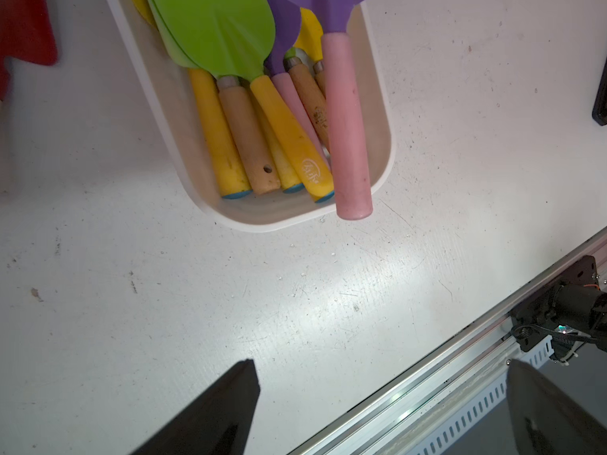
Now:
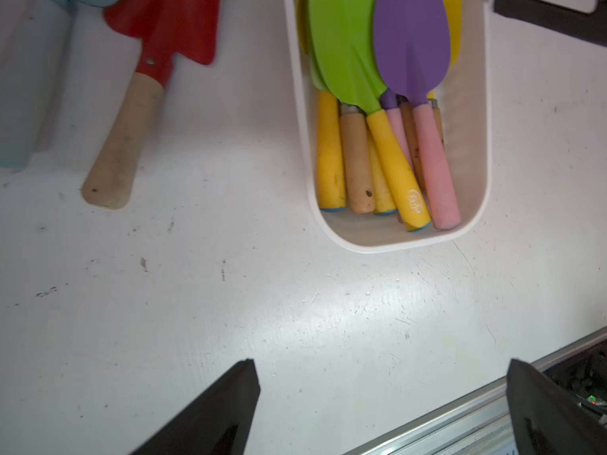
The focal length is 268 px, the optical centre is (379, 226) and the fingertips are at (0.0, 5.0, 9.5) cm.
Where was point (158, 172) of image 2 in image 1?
[25, 193]
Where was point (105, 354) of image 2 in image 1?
[17, 396]
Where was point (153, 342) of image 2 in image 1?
[70, 372]
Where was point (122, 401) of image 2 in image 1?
[50, 438]
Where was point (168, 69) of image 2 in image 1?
[3, 79]
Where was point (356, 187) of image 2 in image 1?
[251, 166]
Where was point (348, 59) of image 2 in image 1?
[216, 27]
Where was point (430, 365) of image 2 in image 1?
[388, 330]
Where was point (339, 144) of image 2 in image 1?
[224, 123]
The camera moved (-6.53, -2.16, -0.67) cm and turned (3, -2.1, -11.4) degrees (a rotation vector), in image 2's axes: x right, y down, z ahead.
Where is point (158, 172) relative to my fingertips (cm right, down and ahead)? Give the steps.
Match in image 1: (25, 193)
Lens distortion: small
With the camera's turn undone = (25, 193) rotated by (-3, 2.1, 11.4) degrees = (66, 144)
Shift in x = 66 − 158 = -92 px
Pixels from centre = 66 − 379 = -313 px
Depth = (focal length × move right − pixels from centre × move ahead) / shift = (268 × (-6.53) − (-313) × (-0.67)) / (-92) = (-1750.04 − 209.71) / (-92) = -1959.75 / (-92) = 21.3 cm
Right of the camera ≈ -17.7 cm
Down from the camera ≈ -4.0 cm
From the fingertips = (right, down, depth) − fingertips = (-17.7, -4.0, 21.3) − (0.0, 5.0, 9.5) = (-17.7, -9.0, 11.8) cm
Between the fingers? no
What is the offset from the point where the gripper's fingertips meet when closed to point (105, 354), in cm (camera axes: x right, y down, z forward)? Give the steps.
Match in image 1: (17, 396)
Lens distortion: small
With the camera's turn undone = (17, 396) rotated by (-3, 2.1, 11.4) degrees = (8, 334)
Shift in x = 8 − 105 = -97 px
Pixels from centre = 8 − 379 = -371 px
Depth = (focal length × move right − pixels from centre × move ahead) / shift = (268 × (-6.53) − (-371) × (-0.67)) / (-97) = (-1750.04 − 248.57) / (-97) = -1998.61 / (-97) = 20.6 cm
Right of the camera ≈ -21.2 cm
Down from the camera ≈ 9.3 cm
From the fingertips = (right, down, depth) − fingertips = (-21.2, 9.3, 20.6) − (0.0, 5.0, 9.5) = (-21.2, 4.3, 11.1) cm
Between the fingers? no
